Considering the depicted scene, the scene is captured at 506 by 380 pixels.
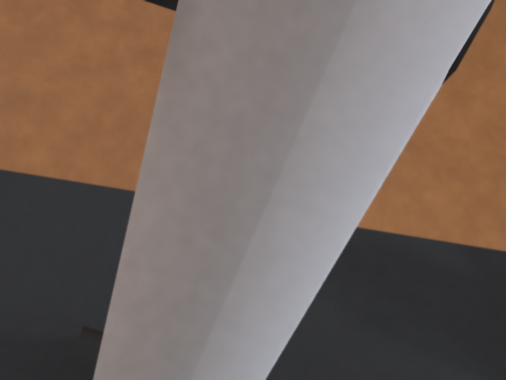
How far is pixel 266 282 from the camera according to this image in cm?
33.2

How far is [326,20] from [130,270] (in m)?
0.176

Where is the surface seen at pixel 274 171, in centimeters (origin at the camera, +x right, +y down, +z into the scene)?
(0.6, -0.5, 27.7)

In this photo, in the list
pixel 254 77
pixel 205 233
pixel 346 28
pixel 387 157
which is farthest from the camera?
pixel 205 233

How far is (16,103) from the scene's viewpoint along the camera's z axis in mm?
1808

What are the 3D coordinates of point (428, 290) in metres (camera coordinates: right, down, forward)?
(0.131, 0.075, 0.753)

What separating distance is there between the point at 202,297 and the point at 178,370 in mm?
63

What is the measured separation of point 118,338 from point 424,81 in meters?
0.211

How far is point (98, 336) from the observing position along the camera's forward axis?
0.569 metres

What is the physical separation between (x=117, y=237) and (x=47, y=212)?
53 millimetres

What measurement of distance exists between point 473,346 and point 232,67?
1.751ft

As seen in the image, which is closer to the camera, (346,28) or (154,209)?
(346,28)

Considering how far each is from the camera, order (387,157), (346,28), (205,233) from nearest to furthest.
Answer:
1. (346,28)
2. (387,157)
3. (205,233)

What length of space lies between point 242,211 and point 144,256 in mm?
69

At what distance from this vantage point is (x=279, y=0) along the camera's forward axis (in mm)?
228

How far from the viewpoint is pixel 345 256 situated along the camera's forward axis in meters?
0.751

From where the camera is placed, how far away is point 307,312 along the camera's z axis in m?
0.727

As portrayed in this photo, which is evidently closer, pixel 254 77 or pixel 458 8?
pixel 458 8

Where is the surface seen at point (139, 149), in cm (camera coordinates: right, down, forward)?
(-20.4, -7.3, 181.5)

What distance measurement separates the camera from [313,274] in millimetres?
342

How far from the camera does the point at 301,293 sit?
0.353 meters

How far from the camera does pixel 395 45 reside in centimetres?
23.4
